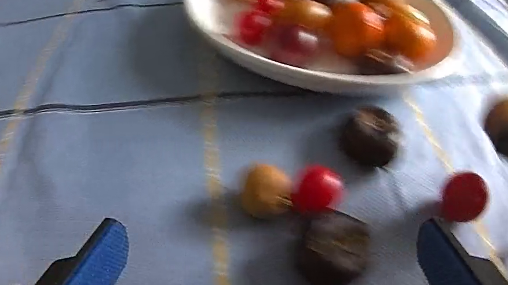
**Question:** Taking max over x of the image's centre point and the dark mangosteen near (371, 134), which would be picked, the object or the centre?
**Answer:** the object

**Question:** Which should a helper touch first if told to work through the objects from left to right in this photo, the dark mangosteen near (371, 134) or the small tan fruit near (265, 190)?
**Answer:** the small tan fruit

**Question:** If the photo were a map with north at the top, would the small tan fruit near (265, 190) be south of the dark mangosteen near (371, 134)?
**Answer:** yes

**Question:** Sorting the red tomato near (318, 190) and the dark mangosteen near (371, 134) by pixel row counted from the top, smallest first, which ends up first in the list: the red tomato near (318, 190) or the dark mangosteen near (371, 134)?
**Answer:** the dark mangosteen

